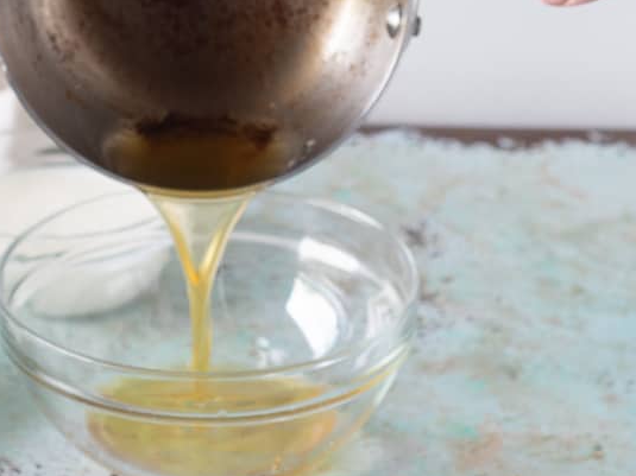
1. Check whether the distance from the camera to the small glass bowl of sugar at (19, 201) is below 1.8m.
Yes
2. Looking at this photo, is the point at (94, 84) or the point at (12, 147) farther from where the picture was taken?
point at (12, 147)
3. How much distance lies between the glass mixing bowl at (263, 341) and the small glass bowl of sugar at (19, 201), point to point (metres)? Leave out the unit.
0.159
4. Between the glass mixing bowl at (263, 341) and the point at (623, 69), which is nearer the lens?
glass mixing bowl at (263, 341)
